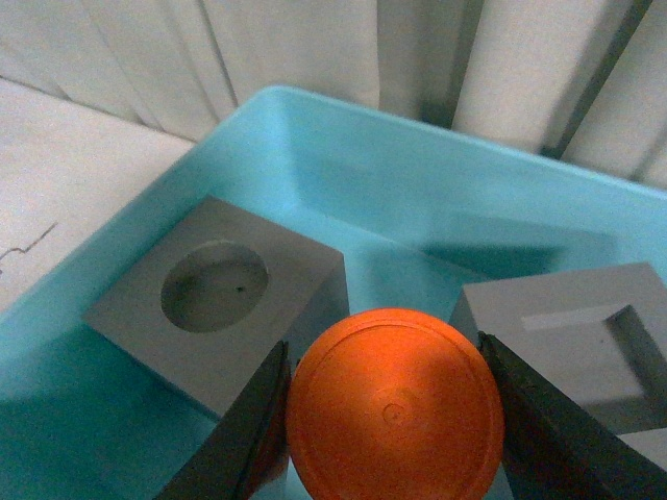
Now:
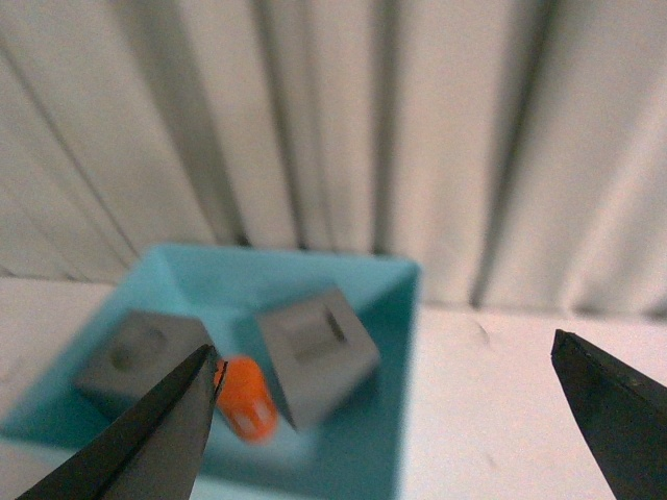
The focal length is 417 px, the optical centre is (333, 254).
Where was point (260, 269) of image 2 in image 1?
[464, 176]
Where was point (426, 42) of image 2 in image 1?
out of view
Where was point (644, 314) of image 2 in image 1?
out of view
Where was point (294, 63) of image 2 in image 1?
out of view
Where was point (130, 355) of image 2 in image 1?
[196, 291]
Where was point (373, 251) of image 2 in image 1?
out of view
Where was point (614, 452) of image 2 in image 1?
on the gripper
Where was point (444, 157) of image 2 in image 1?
out of view
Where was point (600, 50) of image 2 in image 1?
out of view
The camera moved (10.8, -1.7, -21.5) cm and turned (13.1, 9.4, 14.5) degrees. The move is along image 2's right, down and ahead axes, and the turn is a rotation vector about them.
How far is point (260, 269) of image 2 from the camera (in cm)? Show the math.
In image 1: (464, 176)
Lens distortion: small
Without the rotation = (464, 176) rotated by (-13.1, -9.4, -14.5) degrees = (380, 252)
Parallax in x = 380 - 260 = 120 px
Pixels from centre = 380 - 333 = 47 px
Depth = (focal length * move right - pixels from centre * move ahead) / parallax = (417 * 10.8 - 47 * (-21.5)) / 120 = (4503.6 - (-1010.5)) / 120 = 5514.1 / 120 = 46.0 cm
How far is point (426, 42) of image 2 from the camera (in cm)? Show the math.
In image 1: out of view, so can't triangulate
Depth ≈ 27.5 cm
